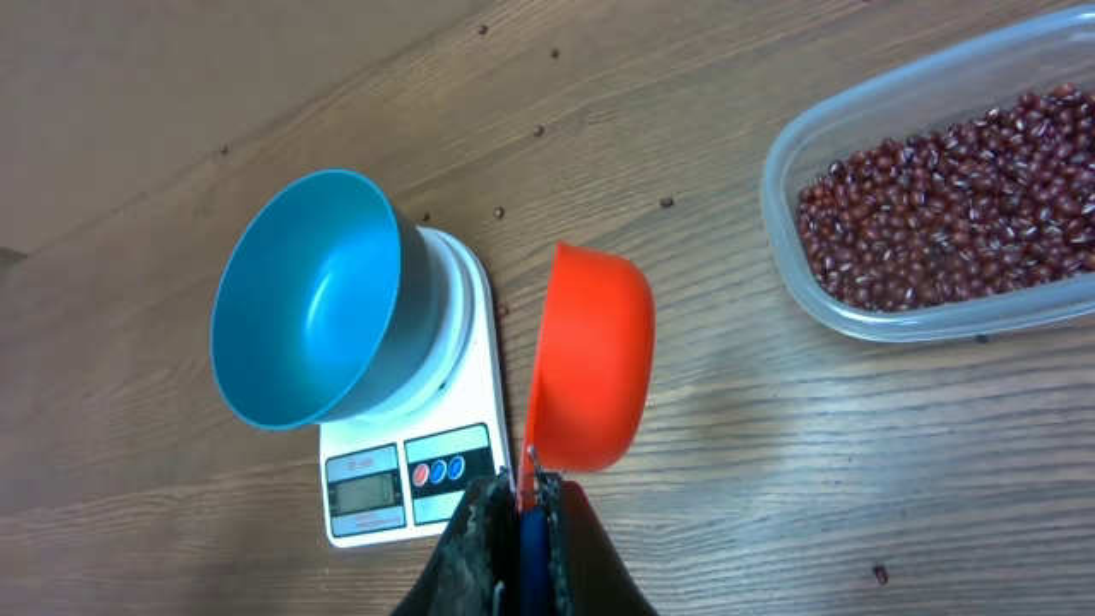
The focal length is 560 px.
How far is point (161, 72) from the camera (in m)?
0.533
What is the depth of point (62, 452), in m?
0.615
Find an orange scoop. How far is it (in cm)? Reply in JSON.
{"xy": [594, 353], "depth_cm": 12.5}
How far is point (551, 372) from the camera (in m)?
0.124
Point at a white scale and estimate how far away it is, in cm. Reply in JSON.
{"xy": [404, 454], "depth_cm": 37.4}
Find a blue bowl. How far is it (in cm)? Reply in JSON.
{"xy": [329, 307], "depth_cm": 41.6}
